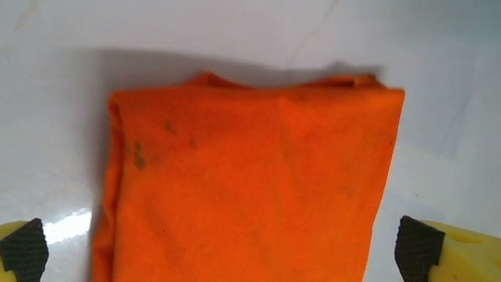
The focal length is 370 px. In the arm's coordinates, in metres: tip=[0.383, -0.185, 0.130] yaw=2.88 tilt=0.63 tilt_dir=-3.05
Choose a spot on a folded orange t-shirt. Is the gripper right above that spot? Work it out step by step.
Folded orange t-shirt: at (250, 197)
Where the gripper would land: (105, 139)
Error right in the image: about 0.082 m
Error up in the image: about -0.052 m
Image right, in the arm's axes = (cos(yaw), sin(yaw)) = (cos(2.88), sin(2.88)) = (-0.966, 0.259)
Image up, in the arm's axes = (-sin(yaw), cos(yaw)) = (-0.259, -0.966)
Move = error right * image right + error up * image up = 0.082 * (-0.966, 0.259) + (-0.052) * (-0.259, -0.966) = (-0.066, 0.071) m
Goal = tip + move = (0.383, -0.185) + (-0.066, 0.071) = (0.317, -0.114) m
Distance to move = sqrt((-0.066)^2 + 0.071^2) = 0.097 m
Lined up (within 0.02 m)? 0.097 >= 0.02, so no
